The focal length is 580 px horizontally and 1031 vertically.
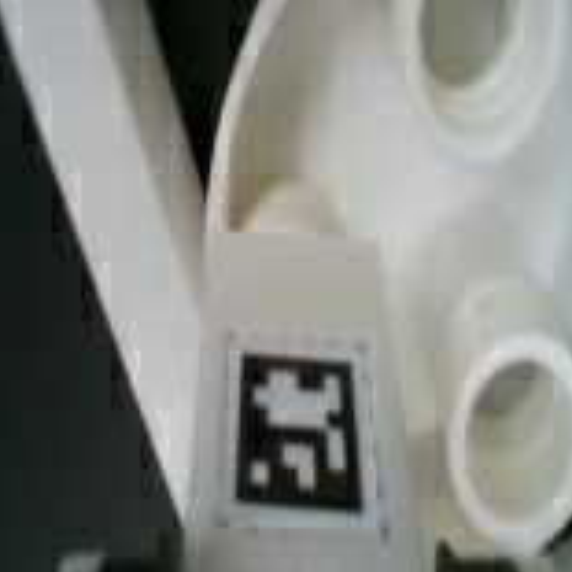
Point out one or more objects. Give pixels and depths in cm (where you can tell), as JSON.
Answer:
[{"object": "seat", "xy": [326, 64], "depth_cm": 15.0}, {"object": "leg", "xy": [297, 396]}]

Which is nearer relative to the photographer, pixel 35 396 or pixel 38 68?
pixel 38 68

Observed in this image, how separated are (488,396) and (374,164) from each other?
51 millimetres

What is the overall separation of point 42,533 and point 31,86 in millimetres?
101

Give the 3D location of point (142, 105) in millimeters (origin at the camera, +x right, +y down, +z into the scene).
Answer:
(-33, -23, 133)

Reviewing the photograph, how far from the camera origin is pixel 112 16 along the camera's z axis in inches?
5.06

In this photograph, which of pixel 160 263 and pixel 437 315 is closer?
pixel 160 263

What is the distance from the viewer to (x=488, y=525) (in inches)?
6.39

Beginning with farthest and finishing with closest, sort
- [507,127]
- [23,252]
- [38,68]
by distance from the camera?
[23,252]
[507,127]
[38,68]

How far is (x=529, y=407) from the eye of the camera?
0.550 ft

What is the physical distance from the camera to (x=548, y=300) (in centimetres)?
15.7

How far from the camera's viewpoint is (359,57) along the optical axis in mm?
150

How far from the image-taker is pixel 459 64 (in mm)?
151

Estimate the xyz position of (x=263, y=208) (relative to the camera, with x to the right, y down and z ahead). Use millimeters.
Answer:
(-6, -11, 151)

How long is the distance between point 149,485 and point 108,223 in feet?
0.226

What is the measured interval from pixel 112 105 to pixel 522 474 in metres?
0.122

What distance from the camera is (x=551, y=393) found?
0.162m

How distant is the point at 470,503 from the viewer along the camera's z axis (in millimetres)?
161
